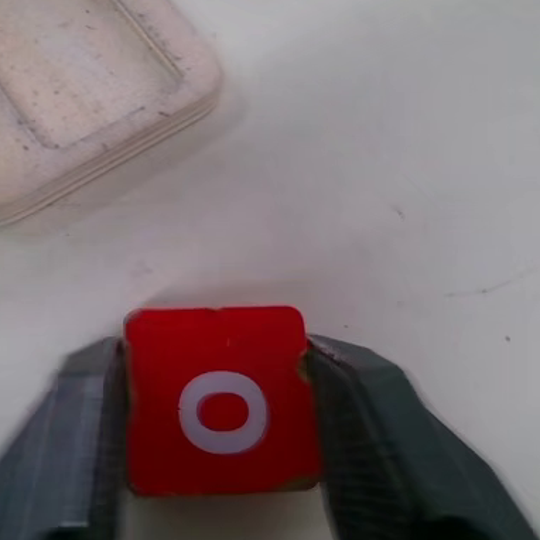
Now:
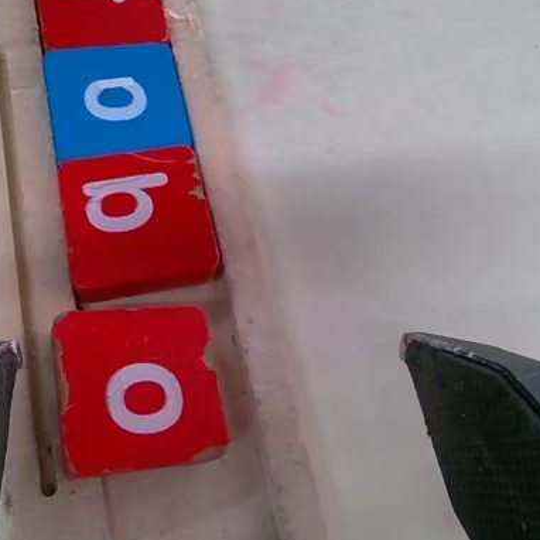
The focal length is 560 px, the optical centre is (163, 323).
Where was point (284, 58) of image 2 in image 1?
out of view
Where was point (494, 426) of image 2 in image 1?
on the gripper
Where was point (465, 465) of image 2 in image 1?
on the gripper
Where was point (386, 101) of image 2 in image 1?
out of view
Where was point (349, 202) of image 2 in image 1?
out of view
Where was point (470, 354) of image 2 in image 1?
on the gripper
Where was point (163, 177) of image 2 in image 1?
out of view
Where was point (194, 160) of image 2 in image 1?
out of view
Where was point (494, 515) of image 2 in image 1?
on the gripper
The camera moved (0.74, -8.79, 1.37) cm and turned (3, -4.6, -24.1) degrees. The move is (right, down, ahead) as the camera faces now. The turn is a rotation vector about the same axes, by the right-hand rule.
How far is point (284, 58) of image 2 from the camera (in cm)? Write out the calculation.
Match in image 1: out of view, so can't triangulate
Depth ≈ 14.0 cm
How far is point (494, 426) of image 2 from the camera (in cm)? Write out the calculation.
Match in image 1: it moves with the camera, so can't triangulate
Depth ≈ 7.4 cm
